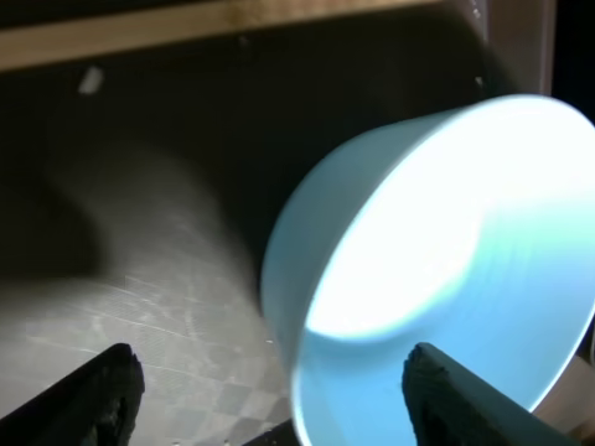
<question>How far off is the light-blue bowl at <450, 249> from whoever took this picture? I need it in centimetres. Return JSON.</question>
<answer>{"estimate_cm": 15.9}</answer>
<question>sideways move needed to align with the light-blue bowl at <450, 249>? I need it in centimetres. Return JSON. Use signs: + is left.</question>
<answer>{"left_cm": -7.3}</answer>
